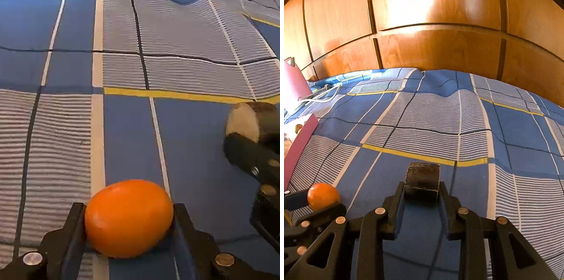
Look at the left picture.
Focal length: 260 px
> I'd like to know the width of the orange at 129,217. Answer in inches. Digits only.
1.5
> How far are the orange at 129,217 and the bedsheet at 62,51 from each other? Answer in inches. Digits only.
6.0
> Compare the depth of the bedsheet at 62,51 and the orange at 129,217. Which is farther?
bedsheet
